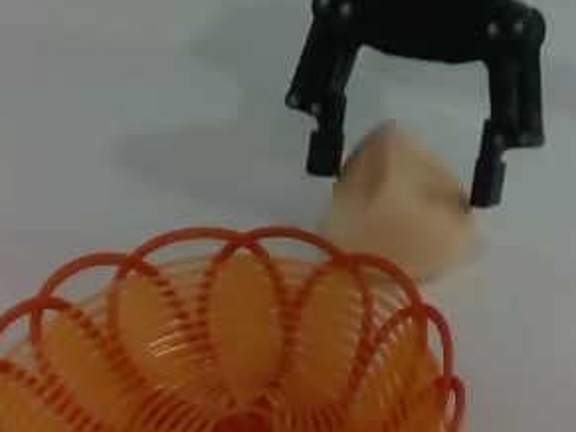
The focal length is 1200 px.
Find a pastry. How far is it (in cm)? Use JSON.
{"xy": [404, 211], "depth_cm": 42.8}
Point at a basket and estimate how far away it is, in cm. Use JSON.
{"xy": [242, 373], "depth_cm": 36.4}
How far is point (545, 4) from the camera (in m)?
0.729
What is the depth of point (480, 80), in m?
0.626
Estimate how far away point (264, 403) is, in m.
0.355
